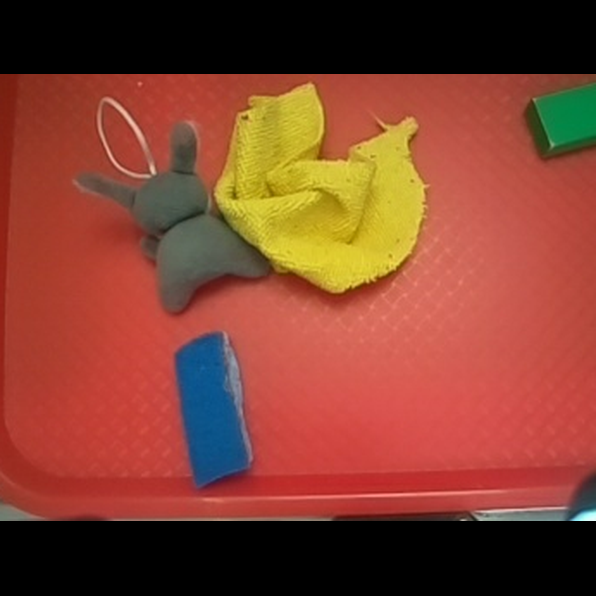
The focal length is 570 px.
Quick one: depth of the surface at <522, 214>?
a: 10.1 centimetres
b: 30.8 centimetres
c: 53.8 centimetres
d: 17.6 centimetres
b
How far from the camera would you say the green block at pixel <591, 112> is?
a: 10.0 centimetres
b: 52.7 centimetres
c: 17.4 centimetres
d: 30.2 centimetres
d
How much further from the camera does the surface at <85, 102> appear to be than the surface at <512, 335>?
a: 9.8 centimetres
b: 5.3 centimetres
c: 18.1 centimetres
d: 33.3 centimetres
b
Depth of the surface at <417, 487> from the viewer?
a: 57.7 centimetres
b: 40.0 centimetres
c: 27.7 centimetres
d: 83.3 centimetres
c
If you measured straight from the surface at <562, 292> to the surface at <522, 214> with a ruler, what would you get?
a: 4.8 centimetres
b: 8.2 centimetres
a
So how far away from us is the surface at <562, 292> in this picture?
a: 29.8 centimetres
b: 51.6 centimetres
a
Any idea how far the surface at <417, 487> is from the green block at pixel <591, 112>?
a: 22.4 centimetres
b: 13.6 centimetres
a
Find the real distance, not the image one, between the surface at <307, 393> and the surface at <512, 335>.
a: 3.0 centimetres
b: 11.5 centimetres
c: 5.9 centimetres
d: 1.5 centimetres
b
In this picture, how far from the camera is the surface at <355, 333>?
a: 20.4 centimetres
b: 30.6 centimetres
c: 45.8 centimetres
b
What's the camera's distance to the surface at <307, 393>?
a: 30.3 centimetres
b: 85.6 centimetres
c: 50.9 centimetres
a
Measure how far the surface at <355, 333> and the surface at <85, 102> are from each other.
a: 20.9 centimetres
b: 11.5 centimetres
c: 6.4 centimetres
a
